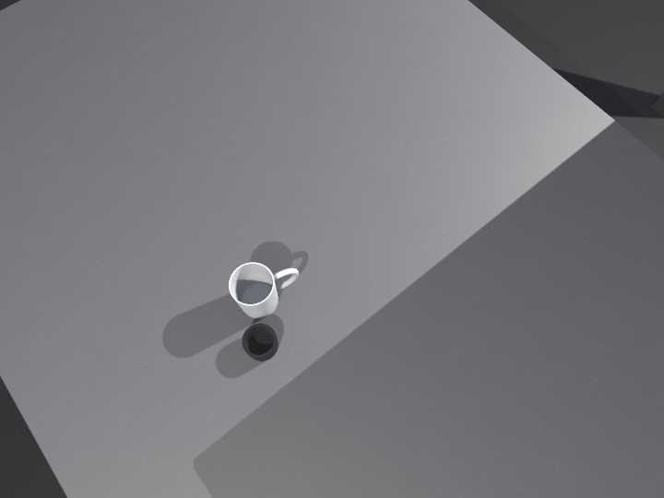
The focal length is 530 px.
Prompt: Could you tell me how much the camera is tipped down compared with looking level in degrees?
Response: Approx. 68°

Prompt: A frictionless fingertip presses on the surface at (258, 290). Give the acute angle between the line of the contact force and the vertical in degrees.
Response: Approx. 0°

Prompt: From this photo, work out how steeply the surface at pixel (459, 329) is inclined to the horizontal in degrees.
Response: Approx. 0°

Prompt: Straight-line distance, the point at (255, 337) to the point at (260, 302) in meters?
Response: Approx. 0.095 m

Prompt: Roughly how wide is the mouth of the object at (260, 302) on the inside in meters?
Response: Approx. 0.067 m

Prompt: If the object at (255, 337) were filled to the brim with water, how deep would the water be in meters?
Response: Approx. 0.034 m

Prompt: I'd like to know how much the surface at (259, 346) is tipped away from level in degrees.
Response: Approx. 0°

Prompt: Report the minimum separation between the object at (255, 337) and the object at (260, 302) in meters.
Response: Approx. 0.016 m

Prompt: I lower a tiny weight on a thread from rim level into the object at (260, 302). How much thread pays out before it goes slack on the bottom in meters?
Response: Approx. 0.087 m

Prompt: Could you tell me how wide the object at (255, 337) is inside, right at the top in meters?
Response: Approx. 0.046 m

